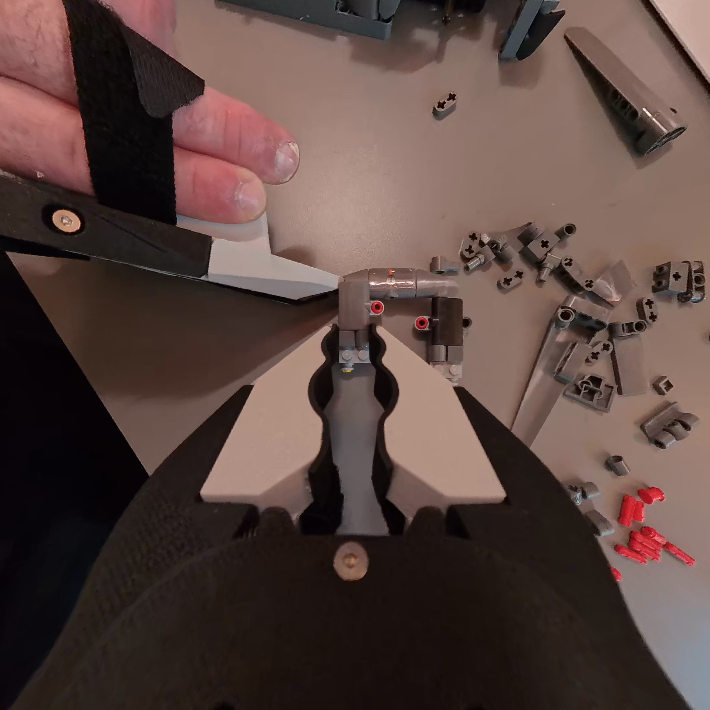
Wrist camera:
**Question:** For my depth test, please say which of the grey brick assembly near (399, 303) and the point at (224, 225) is the farther object.
[A] the point at (224, 225)
[B] the grey brick assembly near (399, 303)
**Answer:** [B]

**Question:** Now determine: the grey counter near (345, 134) or the point at (438, 438), which is farther from the camera?
[A] the point at (438, 438)
[B] the grey counter near (345, 134)
**Answer:** [B]

**Question:** Please report the distance between the lens and the point at (429, 135).
[A] 11.5 centimeters
[B] 17.1 centimeters
[C] 37.7 centimeters
[D] 25.4 centimeters
**Answer:** [B]

**Question:** Estimate, in the real 3D scene, the distance from the grey counter near (345, 134) to the grey brick assembly near (399, 303).
[A] 22.1 centimeters
[B] 10.2 centimeters
[C] 48.1 centimeters
**Answer:** [B]

**Question:** Compute the depth of the point at (351, 4) in camera coordinates.
[A] 49.4 centimeters
[B] 16.2 centimeters
[C] 28.2 centimeters
[D] 86.3 centimeters
**Answer:** [B]

**Question:** Quick sanity check: the point at (218, 372) more than 30 centimeters out from the camera?
[A] No
[B] Yes
**Answer:** [A]

**Question:** The point at (328, 657) vs the point at (640, 215): is the first one farther from the camera?
[A] Yes
[B] No
**Answer:** [B]

